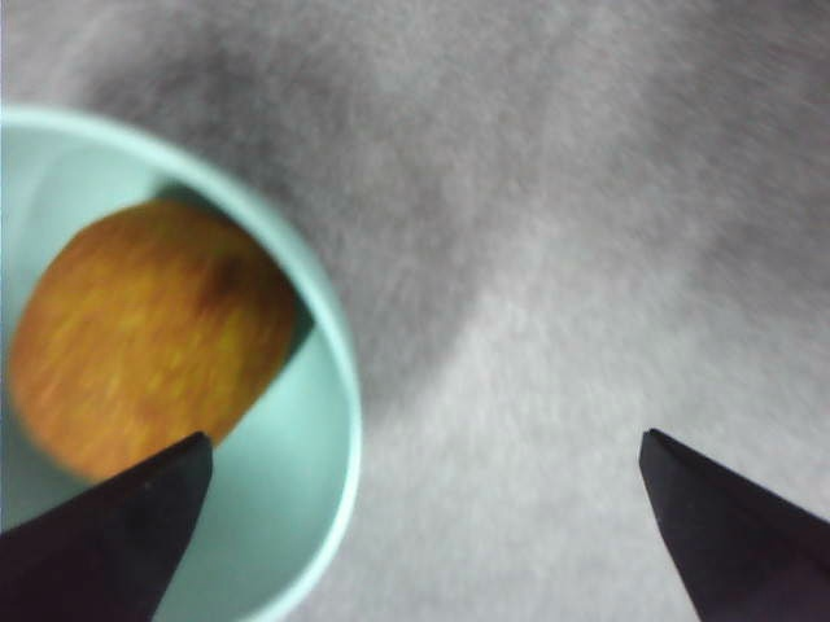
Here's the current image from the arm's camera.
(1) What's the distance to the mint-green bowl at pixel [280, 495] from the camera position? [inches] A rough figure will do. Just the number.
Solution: 6
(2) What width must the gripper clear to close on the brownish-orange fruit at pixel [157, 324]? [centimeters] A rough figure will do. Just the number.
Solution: 7
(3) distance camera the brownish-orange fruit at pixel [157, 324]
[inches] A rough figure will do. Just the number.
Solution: 5
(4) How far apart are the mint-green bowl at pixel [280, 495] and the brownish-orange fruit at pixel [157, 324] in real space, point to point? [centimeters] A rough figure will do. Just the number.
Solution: 6
